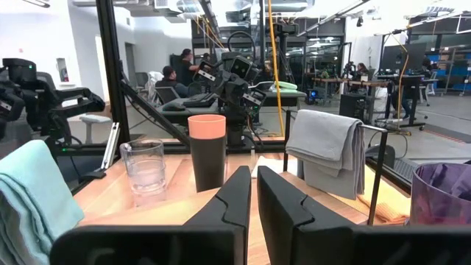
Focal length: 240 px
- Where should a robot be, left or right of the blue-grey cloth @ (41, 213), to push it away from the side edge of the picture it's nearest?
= left
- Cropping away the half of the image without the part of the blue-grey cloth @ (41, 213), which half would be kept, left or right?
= left
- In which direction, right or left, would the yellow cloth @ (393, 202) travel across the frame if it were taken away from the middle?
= right
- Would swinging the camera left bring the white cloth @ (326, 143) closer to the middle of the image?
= no
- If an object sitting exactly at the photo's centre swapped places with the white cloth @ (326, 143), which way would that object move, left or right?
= right
